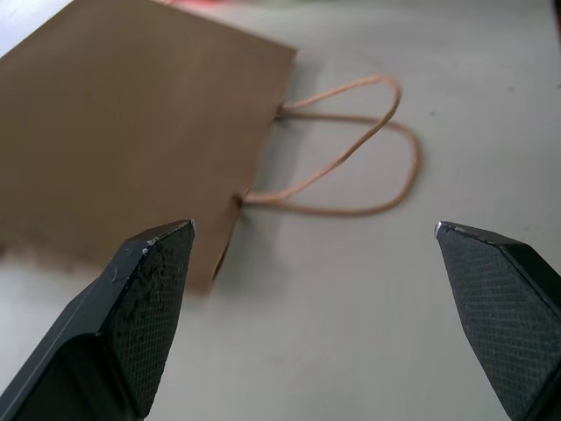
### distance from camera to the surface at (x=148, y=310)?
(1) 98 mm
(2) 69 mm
(2)

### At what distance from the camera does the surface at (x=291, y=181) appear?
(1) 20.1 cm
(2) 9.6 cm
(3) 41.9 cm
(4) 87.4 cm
(1)

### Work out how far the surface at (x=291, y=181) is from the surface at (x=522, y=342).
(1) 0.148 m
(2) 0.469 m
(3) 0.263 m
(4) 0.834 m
(1)

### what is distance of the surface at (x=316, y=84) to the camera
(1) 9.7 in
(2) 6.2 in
(1)

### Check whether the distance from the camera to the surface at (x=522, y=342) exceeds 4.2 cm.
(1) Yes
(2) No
(1)

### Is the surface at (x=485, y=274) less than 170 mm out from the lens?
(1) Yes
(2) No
(1)

